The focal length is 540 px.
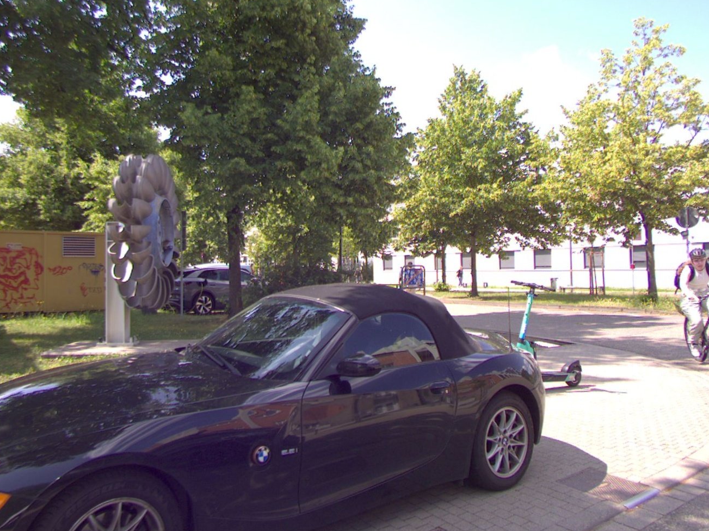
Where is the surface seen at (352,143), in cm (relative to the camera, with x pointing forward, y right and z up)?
(1147, -5, 249)

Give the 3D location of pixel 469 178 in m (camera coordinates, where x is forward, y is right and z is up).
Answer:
(24.71, 5.11, 3.77)

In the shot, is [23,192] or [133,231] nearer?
[133,231]

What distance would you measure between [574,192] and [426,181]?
589 centimetres

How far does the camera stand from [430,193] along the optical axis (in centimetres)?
2165

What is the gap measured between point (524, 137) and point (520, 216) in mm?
3196

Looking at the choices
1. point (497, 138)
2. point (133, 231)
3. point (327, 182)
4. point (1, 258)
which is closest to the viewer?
point (133, 231)

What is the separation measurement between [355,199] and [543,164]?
14.5 m

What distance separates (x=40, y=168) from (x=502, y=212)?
21942mm

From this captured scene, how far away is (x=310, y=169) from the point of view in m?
9.87

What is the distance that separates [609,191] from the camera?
1874 centimetres

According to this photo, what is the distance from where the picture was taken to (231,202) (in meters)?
11.7

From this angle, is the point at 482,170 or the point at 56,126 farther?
the point at 56,126

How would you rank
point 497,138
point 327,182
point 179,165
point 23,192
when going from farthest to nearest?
point 23,192 → point 497,138 → point 179,165 → point 327,182

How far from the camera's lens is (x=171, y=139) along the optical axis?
14.6 m

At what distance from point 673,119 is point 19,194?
2723 cm

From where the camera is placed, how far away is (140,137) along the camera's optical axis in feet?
91.7

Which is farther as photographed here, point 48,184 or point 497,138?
point 48,184

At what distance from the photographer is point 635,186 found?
63.1 ft

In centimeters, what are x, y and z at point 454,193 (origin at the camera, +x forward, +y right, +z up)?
(2224, 398, 280)

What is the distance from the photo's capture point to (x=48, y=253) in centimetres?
1626

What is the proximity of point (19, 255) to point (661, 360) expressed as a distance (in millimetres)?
16591

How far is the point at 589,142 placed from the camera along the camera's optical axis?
63.5 ft
